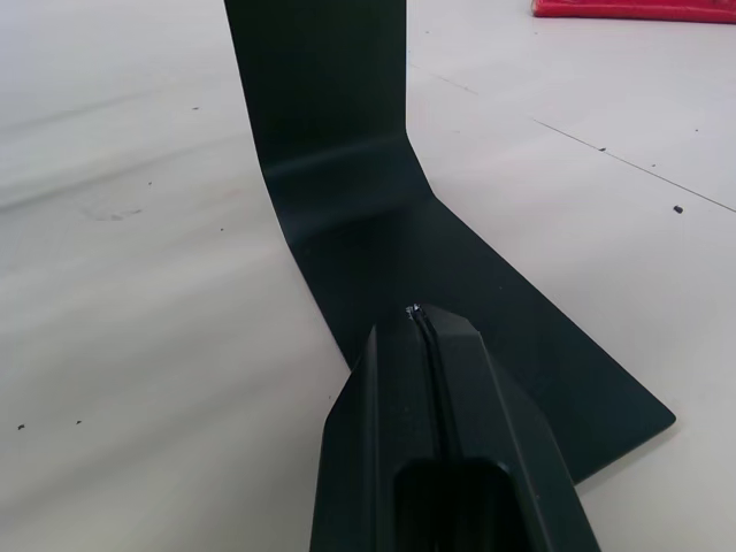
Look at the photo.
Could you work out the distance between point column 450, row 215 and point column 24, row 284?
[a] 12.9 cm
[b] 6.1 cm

a

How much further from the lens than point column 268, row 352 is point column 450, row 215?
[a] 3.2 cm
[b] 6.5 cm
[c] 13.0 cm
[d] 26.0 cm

a

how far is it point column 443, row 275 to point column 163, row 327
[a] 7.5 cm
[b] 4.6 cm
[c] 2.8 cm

a

